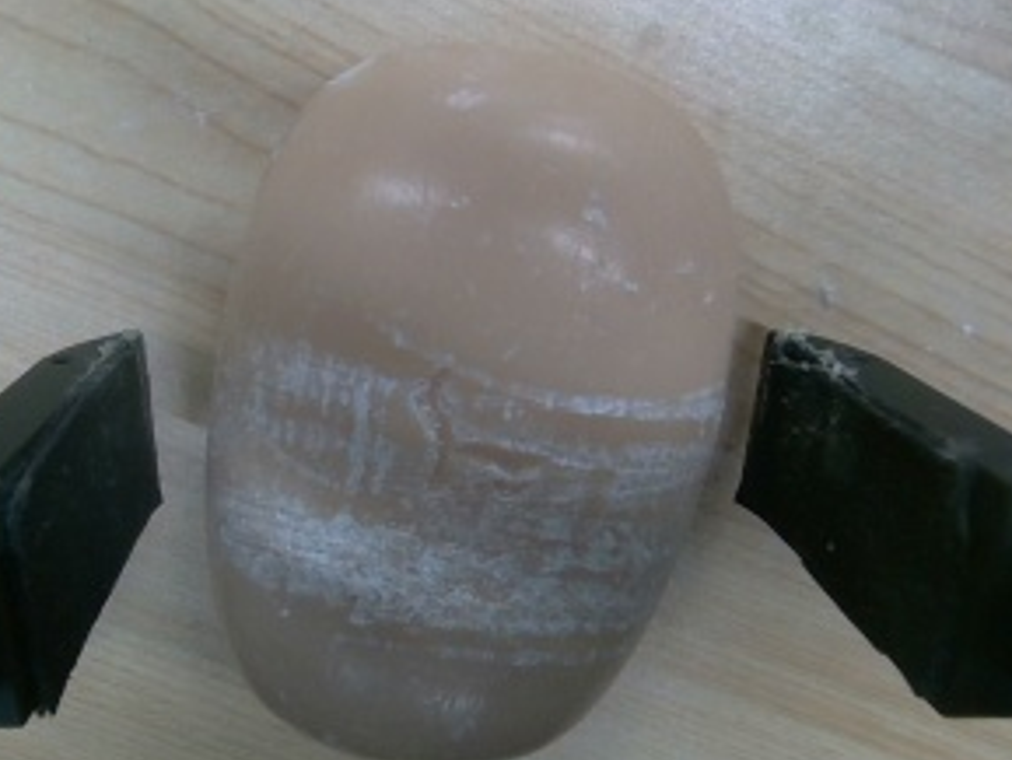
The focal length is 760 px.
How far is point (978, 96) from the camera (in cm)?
9.0
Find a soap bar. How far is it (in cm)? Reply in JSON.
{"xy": [474, 404], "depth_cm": 7.2}
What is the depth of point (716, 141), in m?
0.094
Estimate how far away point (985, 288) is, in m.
0.097
